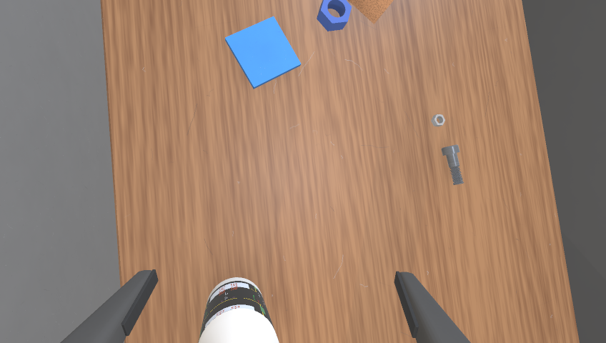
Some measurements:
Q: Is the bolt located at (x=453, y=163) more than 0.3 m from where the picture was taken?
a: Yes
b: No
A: a
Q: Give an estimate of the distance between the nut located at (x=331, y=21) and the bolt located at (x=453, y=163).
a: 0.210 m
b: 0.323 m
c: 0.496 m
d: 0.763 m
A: a
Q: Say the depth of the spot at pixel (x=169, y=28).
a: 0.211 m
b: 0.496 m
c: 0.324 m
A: c
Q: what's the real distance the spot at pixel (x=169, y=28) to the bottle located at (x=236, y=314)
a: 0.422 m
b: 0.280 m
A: b
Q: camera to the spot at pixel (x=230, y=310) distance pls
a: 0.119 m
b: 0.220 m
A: b
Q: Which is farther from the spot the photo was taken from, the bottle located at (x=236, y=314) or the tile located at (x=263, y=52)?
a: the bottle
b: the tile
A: b
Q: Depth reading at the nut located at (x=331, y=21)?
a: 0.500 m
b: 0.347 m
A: b
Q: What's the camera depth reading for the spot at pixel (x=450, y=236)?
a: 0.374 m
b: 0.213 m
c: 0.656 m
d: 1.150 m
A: a
